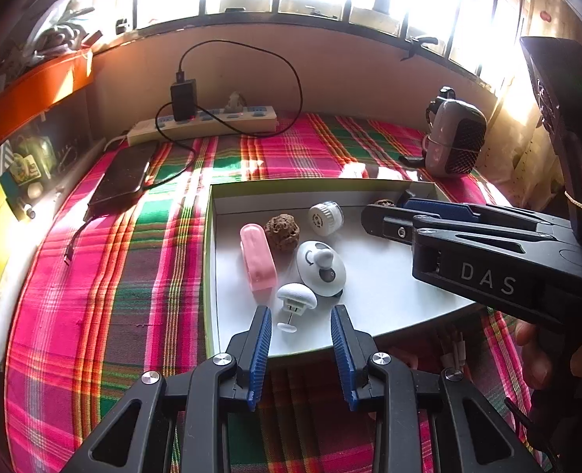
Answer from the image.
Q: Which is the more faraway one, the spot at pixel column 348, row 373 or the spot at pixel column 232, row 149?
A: the spot at pixel column 232, row 149
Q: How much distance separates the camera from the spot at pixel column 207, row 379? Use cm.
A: 6.5cm
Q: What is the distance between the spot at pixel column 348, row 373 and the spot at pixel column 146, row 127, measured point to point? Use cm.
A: 50.1cm
